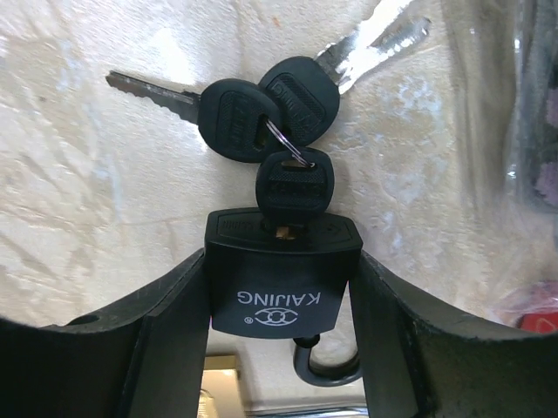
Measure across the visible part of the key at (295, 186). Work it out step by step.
Physical span ≈ 2.6 cm
Endpoints: (255, 186), (333, 186)
Span in pixels = 333 - 255 = 78 px
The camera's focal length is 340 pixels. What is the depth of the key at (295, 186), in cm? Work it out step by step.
Depth = focal length * physical span / span in pixels = 340 * 2.6 / 78 = 11.3 cm
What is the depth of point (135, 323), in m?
0.068
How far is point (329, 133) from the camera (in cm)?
12.7
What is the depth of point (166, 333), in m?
0.082
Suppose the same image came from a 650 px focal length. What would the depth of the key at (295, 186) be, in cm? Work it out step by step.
Depth = focal length * physical span / span in pixels = 650 * 2.6 / 78 = 21.7 cm
